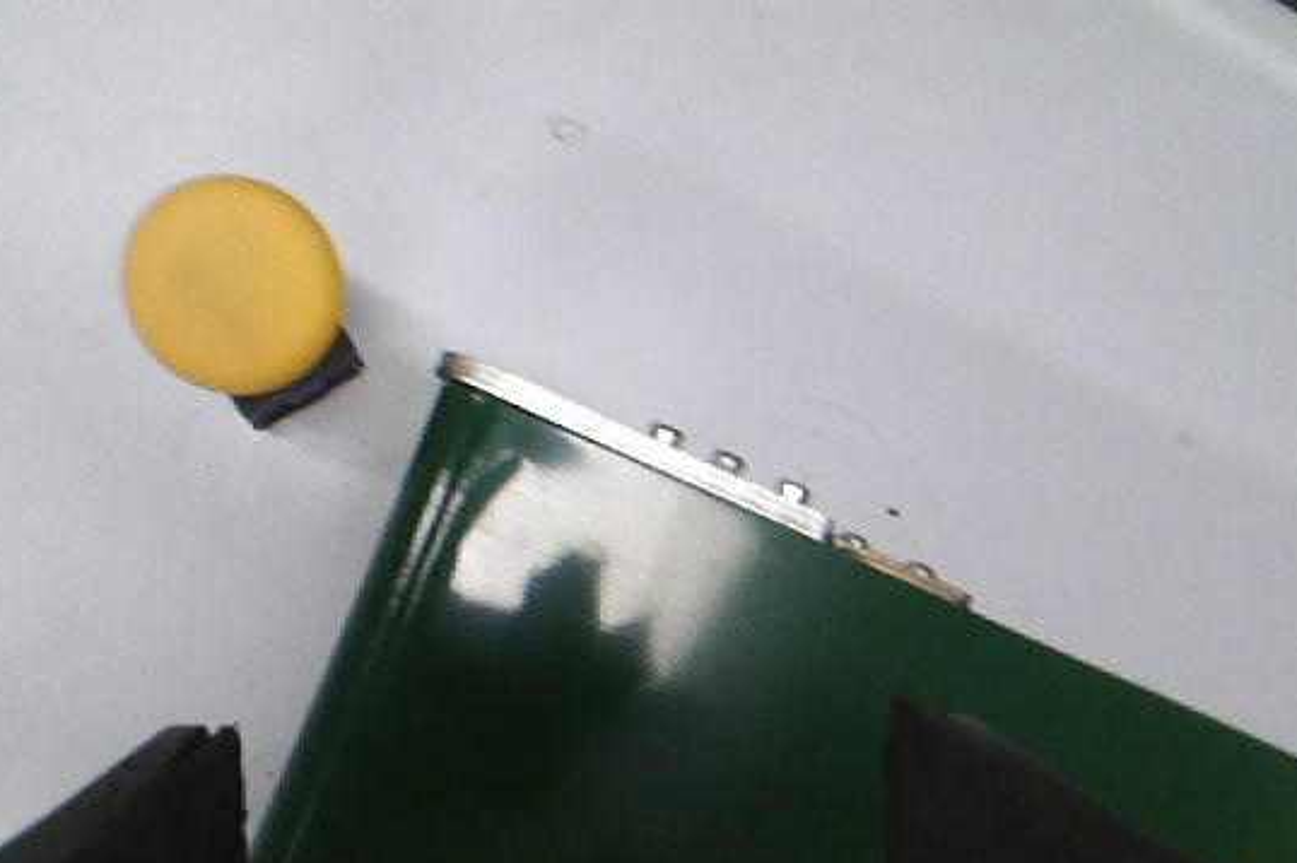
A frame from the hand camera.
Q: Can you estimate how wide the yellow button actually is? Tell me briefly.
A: The yellow button is approximately 39 millimetres in width.
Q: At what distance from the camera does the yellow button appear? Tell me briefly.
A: Relative to the camera, the yellow button sits at a depth of 211 millimetres.
